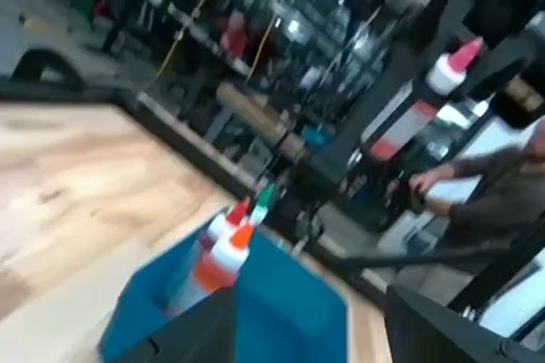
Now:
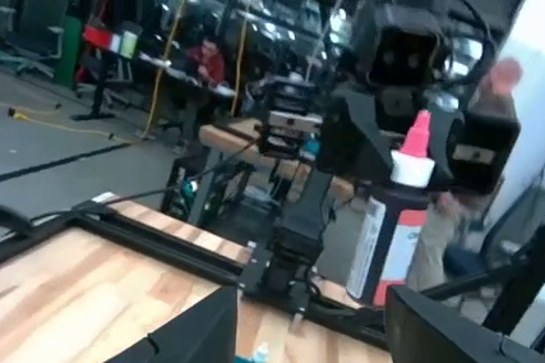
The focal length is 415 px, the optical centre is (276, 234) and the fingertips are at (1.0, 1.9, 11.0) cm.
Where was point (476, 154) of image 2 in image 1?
[529, 93]
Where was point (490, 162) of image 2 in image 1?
[534, 109]
